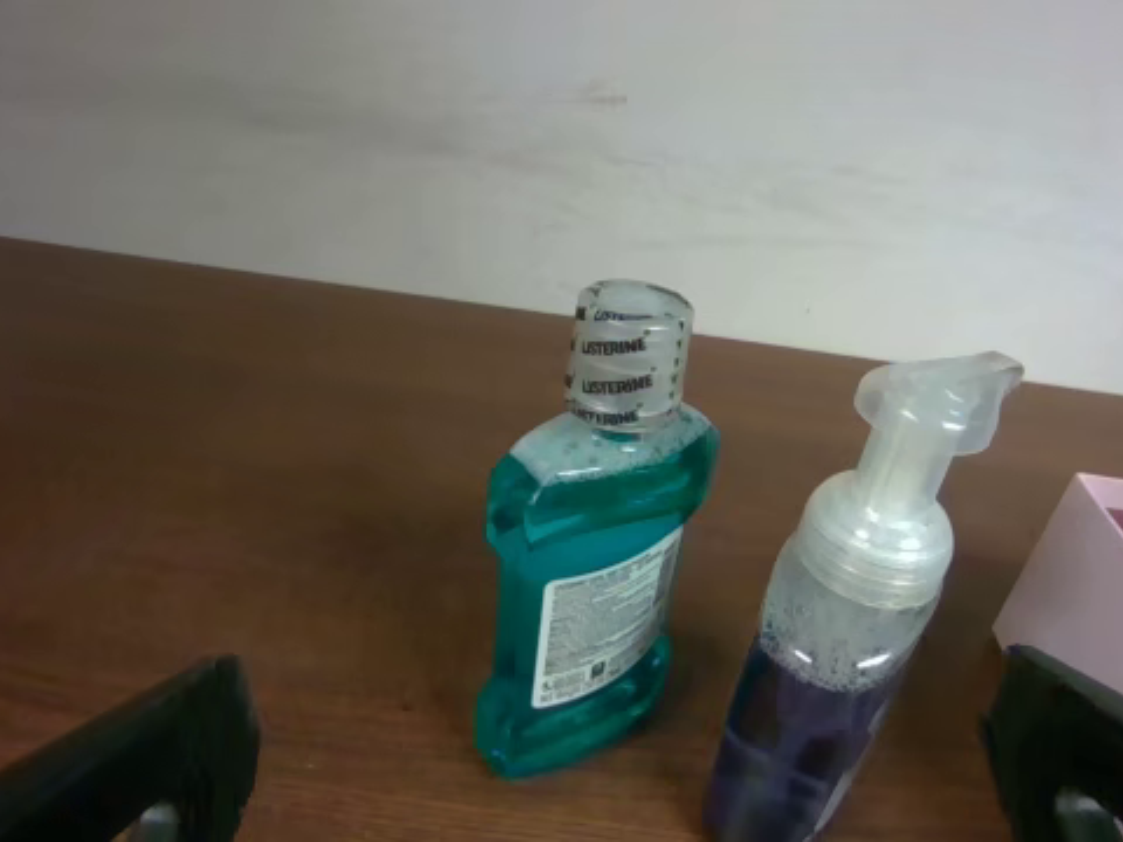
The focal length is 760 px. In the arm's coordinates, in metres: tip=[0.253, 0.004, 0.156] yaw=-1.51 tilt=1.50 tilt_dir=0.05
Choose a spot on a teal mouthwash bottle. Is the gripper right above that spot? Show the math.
Teal mouthwash bottle: pixel (597, 487)
Going straight down, the gripper lands: below the image
Gap right in the image ≈ -0.003 m
Gap up in the image ≈ 0.103 m
Image right, in the arm's axes = (cos(yaw), sin(yaw)) = (cos(-1.51), sin(-1.51)) = (0.061, -0.998)
Image up, in the arm's axes = (-sin(yaw), cos(yaw)) = (0.998, 0.061)
Move = gap right * image right + gap up * image up = -0.003 * (0.061, -0.998) + 0.103 * (0.998, 0.061) = (0.103, 0.009) m
Goal = tip + move = (0.253, 0.004) + (0.103, 0.009) = (0.356, 0.013) m
Length of the move = sqrt(0.103^2 + 0.009^2) = 0.103 m
Lined up (within 0.02 m)? 0.103 >= 0.02, so no
